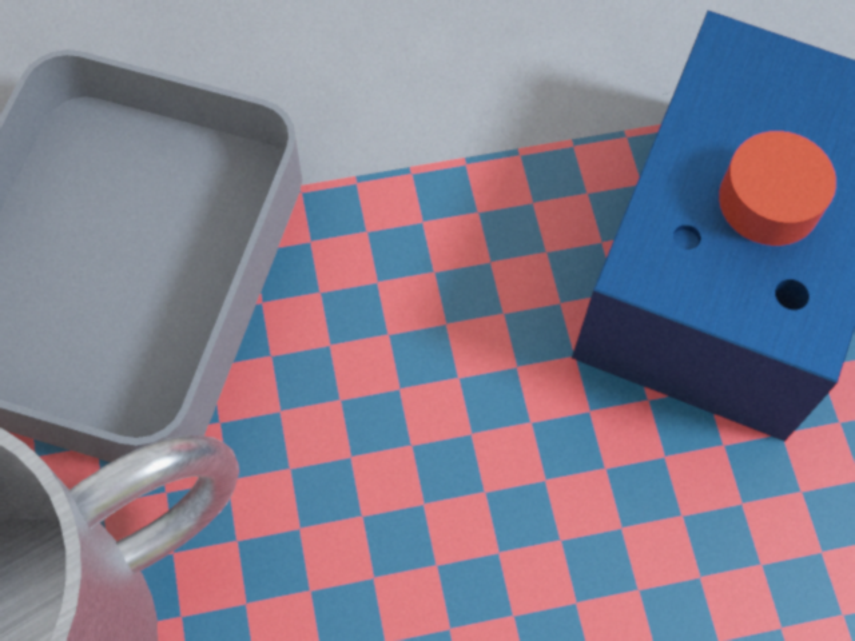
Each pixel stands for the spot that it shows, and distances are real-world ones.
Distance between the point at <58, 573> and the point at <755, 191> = 21.6 centimeters
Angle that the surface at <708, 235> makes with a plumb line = 89 deg
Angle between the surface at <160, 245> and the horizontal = 0 deg
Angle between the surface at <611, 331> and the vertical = 0 deg
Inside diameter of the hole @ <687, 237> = 0.8 centimeters
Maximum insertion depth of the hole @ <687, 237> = 0.3 centimeters
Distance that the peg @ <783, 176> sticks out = 1.3 centimeters
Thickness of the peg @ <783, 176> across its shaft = 2.8 centimeters
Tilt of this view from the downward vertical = 24 deg
